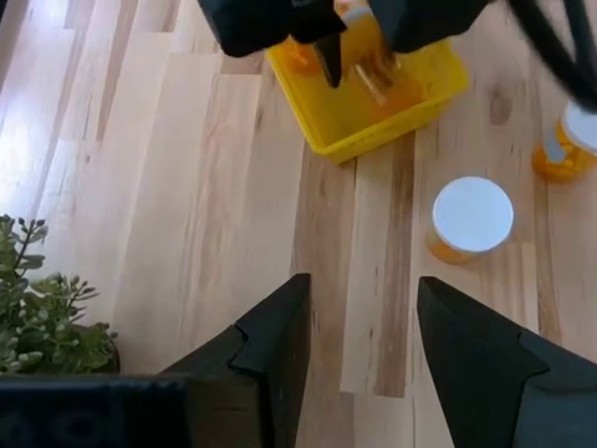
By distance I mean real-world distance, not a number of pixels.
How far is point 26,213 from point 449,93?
35.3 cm

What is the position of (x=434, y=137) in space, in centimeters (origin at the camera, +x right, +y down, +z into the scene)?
(10.7, -6.8, 30.9)

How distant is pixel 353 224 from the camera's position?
0.995 feet

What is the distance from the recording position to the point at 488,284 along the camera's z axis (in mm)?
273

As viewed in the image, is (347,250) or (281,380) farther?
(347,250)

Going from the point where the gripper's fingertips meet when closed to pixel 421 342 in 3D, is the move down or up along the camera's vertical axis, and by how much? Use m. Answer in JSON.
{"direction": "down", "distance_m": 0.062}

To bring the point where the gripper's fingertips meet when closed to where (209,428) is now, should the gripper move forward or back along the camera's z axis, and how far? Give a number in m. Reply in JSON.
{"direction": "back", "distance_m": 0.067}

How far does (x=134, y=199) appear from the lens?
344 mm

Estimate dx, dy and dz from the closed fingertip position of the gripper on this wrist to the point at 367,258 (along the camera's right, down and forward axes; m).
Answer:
(0.032, 0.005, 0.186)

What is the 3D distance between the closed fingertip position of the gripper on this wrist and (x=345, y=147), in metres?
0.186

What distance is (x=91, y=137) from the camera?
1.208ft

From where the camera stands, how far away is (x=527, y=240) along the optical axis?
275 millimetres

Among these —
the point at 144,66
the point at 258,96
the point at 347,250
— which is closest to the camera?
the point at 347,250

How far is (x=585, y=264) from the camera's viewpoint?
0.864 feet

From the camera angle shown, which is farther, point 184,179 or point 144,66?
point 144,66

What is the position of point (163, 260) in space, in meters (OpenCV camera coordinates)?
(-0.105, 0.029, 0.325)

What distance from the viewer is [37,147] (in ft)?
1.233

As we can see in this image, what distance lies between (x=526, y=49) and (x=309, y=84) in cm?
18.1

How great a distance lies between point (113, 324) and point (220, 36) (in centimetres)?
23.0

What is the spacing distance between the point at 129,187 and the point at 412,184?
23.1 centimetres

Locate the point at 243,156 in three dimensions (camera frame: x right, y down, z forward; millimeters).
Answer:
(-44, -55, 336)

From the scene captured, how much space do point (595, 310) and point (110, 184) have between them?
0.383 m

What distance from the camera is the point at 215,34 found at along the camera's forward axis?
0.658ft

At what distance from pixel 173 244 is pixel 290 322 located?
0.268 m

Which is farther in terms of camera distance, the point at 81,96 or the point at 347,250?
the point at 81,96

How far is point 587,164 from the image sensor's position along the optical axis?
0.245 meters

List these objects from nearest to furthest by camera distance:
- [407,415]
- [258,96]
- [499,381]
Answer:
[499,381]
[407,415]
[258,96]
